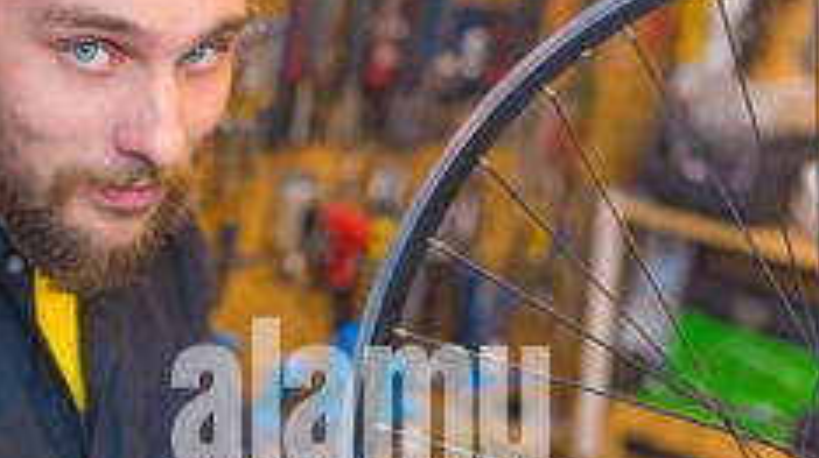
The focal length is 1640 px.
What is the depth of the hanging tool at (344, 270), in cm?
289.8
